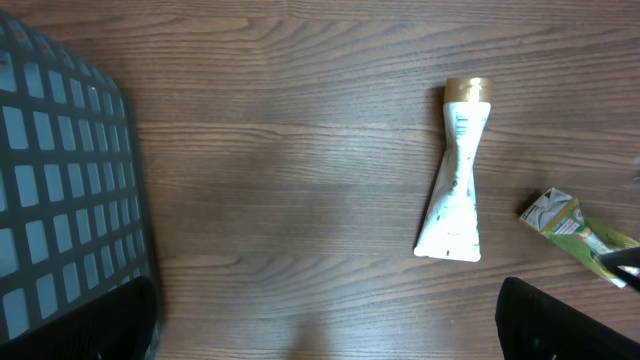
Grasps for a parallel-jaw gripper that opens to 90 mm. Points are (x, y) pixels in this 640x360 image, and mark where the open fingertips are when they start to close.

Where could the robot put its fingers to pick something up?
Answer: [[433, 173], [476, 175]]

